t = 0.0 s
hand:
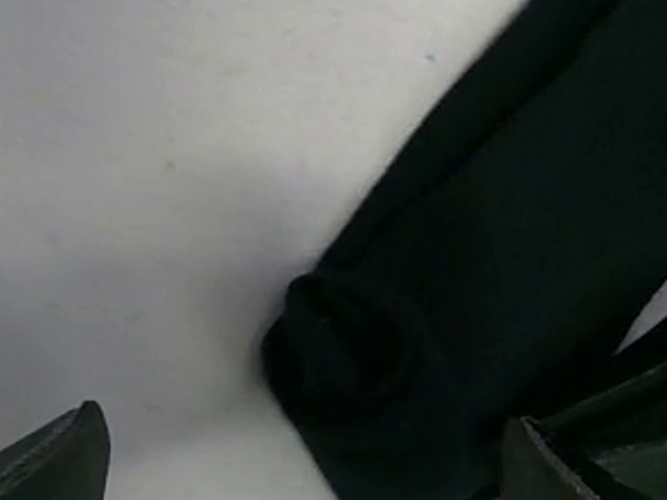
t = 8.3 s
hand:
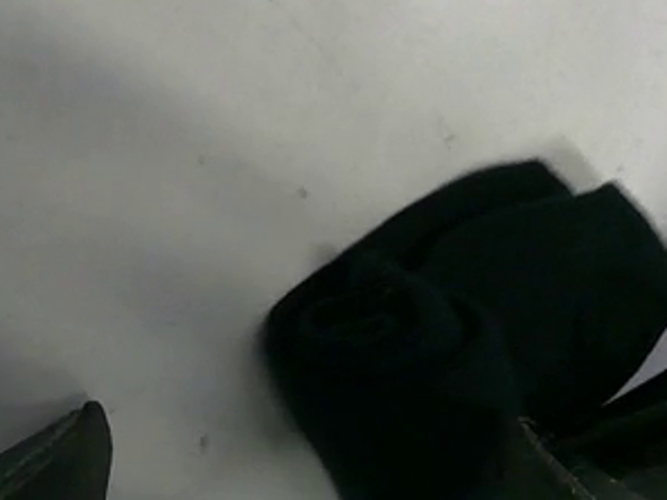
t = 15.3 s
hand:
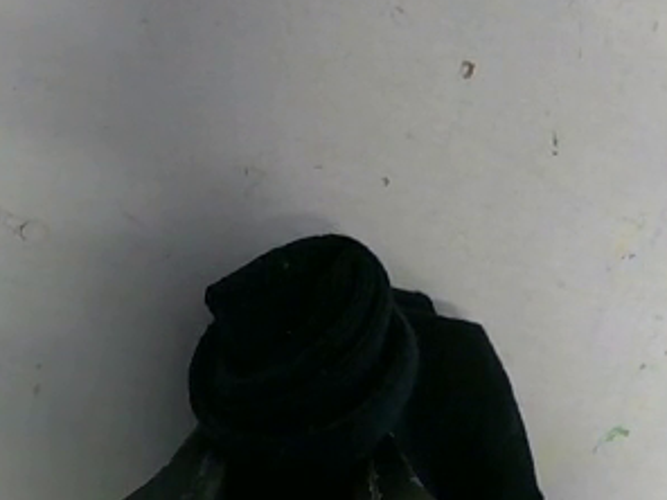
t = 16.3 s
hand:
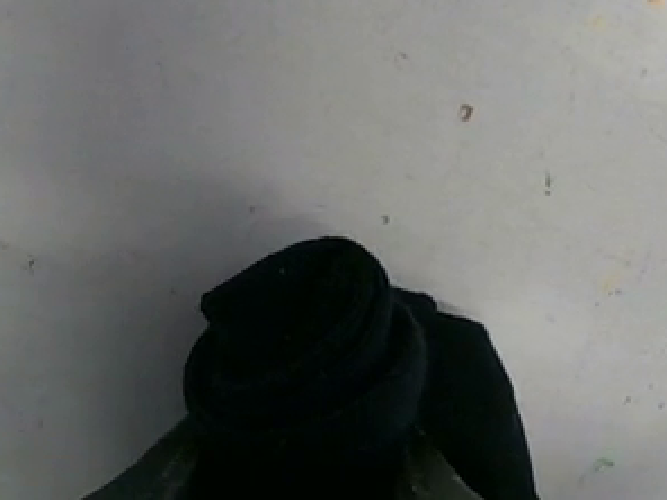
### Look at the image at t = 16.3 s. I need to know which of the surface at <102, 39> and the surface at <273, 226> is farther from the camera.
the surface at <273, 226>

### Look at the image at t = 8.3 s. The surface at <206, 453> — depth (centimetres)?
~16.8cm

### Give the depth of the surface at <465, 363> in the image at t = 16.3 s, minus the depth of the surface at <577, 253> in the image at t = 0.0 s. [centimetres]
-3.5cm

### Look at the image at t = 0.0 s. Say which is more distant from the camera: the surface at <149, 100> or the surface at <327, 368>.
the surface at <327, 368>

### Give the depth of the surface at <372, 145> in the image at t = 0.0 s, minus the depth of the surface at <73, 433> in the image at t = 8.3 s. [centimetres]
4.0cm

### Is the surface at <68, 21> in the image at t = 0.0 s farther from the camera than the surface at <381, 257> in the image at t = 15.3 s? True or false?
false

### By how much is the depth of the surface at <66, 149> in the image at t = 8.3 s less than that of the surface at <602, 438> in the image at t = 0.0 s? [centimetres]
4.7cm

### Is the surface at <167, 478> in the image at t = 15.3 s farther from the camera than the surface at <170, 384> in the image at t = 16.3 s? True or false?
false

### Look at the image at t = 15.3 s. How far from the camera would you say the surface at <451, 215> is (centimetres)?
~16.1cm

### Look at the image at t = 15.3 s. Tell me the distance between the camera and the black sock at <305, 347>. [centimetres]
~13.4cm

